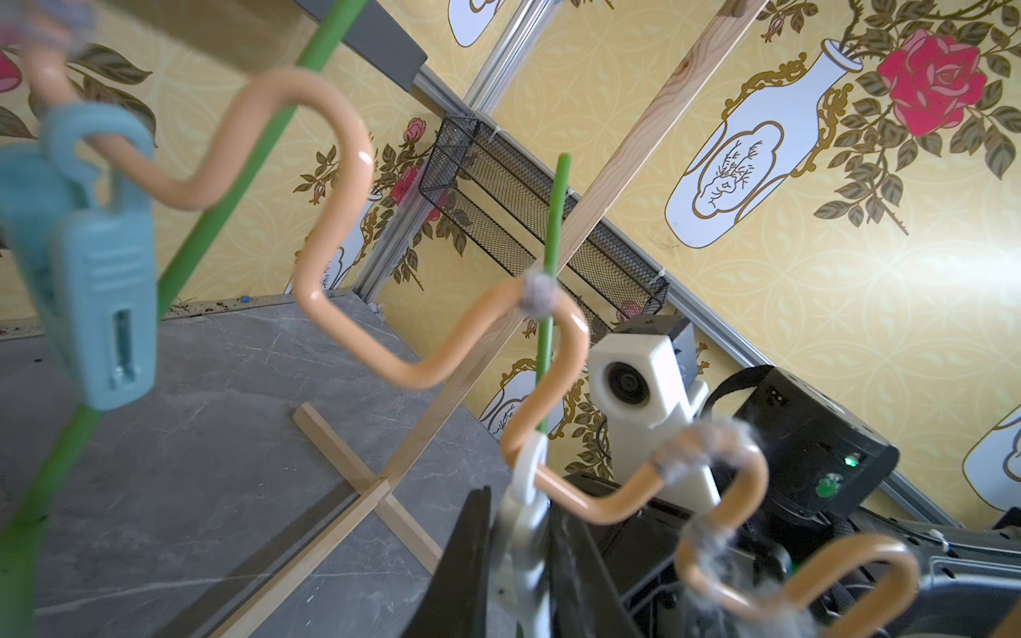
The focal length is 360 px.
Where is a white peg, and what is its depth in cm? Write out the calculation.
Location: (521, 559)
Edge pixels: (492, 534), (547, 534)
Span in pixels = 547 − 492 = 55 px
True span ≈ 1.2 cm
Distance from the camera = focal length × true span ÷ span in pixels = 360 × 1.2 ÷ 55 = 7.9 cm
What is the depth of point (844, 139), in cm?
53.0
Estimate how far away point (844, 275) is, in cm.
54.7
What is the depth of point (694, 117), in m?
0.582
